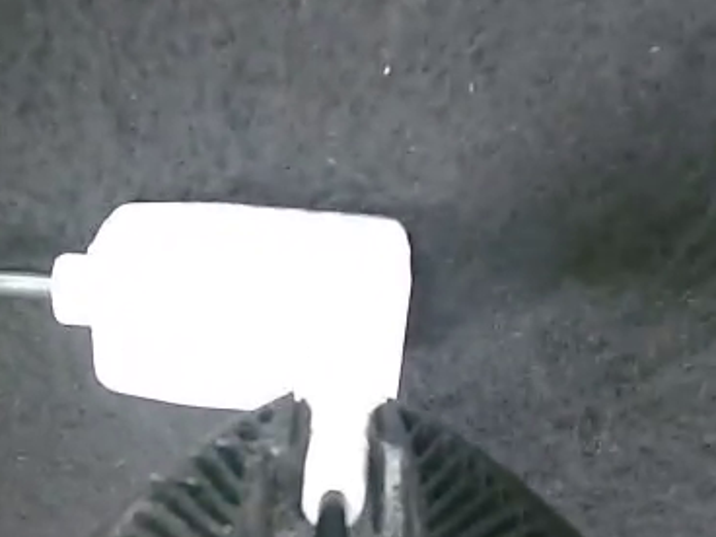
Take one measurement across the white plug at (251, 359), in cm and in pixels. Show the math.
Real size ≈ 5.0 cm
Edges: (94, 343), (398, 374)
Apparent size = √((398 − 94)² + (374 − 343)²) = 306 px
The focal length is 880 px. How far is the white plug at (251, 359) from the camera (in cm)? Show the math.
Distance = focal length × real size ÷ apparent size = 880 × 5.0 ÷ 306 = 14.4 cm
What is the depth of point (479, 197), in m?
0.137
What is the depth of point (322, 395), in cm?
13.8
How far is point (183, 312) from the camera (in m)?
0.141
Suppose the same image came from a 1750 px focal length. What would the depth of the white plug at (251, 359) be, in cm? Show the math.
Distance = focal length × real size ÷ apparent size = 1750 × 5.0 ÷ 306 = 28.6 cm
